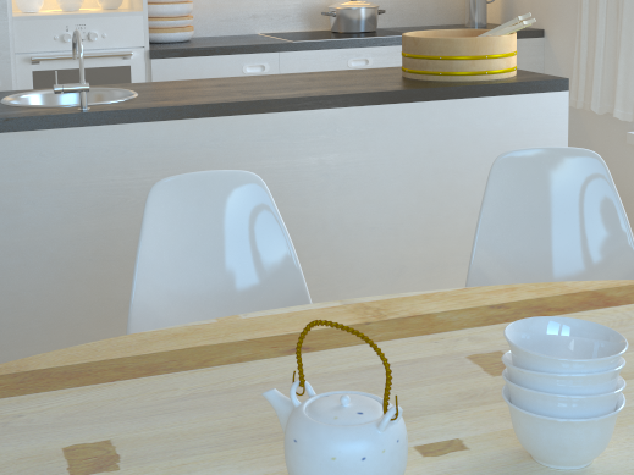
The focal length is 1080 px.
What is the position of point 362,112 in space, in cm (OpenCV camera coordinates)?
(13, -37, 318)

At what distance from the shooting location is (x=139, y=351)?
1796 mm

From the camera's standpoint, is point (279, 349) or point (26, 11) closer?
point (279, 349)

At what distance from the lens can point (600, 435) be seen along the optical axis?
4.43ft

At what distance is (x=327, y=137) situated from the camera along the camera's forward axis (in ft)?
10.4

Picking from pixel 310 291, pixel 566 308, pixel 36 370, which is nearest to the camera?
pixel 36 370

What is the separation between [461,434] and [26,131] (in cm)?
177

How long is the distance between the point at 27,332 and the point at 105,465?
65.7 inches

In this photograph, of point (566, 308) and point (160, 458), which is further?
point (566, 308)

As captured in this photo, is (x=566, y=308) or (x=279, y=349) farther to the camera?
(x=566, y=308)

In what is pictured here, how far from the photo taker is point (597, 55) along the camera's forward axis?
478cm

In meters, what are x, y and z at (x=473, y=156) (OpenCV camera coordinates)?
(0.48, -0.25, 3.35)

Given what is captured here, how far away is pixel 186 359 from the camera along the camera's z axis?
1756 mm

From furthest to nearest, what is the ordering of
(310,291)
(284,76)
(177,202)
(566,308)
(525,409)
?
(284,76) → (310,291) → (177,202) → (566,308) → (525,409)

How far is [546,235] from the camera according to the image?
8.37ft

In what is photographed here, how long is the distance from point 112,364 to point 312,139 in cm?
152

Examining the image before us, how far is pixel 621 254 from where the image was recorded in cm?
253

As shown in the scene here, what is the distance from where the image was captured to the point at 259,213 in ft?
7.80

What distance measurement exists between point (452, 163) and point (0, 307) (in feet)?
4.57

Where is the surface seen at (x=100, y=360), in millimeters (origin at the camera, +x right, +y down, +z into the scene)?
(-347, 196, 1757)

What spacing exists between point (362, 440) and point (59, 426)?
49 cm

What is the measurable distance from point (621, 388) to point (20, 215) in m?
1.96

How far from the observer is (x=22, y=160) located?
2875 millimetres
